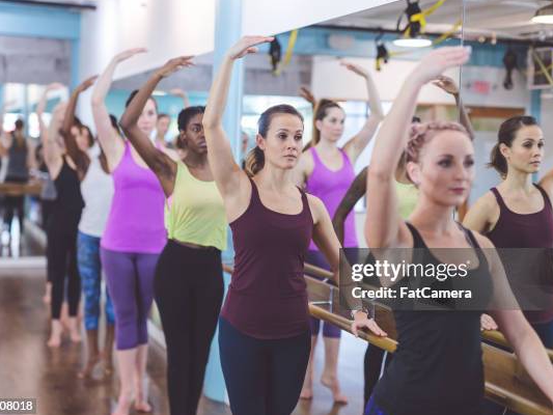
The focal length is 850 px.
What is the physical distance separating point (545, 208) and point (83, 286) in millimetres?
3617

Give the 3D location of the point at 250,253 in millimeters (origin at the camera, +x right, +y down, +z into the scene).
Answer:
(-90, 160, 2954)

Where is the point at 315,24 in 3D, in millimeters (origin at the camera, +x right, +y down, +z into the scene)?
(197, -915, 4262)

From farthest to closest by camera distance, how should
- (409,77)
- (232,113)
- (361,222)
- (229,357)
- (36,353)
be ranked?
1. (36,353)
2. (232,113)
3. (361,222)
4. (229,357)
5. (409,77)

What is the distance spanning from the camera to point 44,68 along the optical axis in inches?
387

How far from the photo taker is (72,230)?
6.15m

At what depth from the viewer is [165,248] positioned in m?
4.00

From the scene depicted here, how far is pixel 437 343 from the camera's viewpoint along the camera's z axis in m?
2.09

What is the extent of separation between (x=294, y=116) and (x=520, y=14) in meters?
0.84

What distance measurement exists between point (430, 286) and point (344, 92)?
3.46 meters

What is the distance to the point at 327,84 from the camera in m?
6.23

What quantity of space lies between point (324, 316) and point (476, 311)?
1.26m

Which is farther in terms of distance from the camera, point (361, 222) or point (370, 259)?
point (361, 222)

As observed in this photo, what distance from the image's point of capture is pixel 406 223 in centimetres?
213

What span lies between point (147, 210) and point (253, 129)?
756 mm

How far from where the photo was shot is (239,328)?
2.95 m

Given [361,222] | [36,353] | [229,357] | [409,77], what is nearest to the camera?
[409,77]

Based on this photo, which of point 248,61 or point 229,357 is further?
point 248,61

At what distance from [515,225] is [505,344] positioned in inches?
14.2

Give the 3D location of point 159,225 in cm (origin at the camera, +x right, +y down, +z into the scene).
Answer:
(-65, 10, 470)

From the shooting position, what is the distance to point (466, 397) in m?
2.12

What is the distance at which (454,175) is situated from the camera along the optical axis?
206 cm

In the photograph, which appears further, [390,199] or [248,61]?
[248,61]
